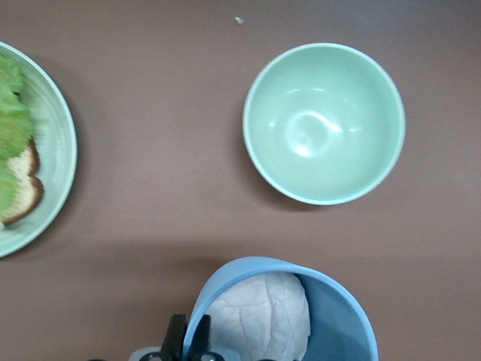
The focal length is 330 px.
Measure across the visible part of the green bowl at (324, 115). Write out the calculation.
Actual size: about 13.6 cm
Edges: (243, 123), (404, 123)
Size in pixels = 404 - 243 = 161 px
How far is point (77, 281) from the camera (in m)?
0.316
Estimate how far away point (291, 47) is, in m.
0.328
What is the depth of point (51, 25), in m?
0.314
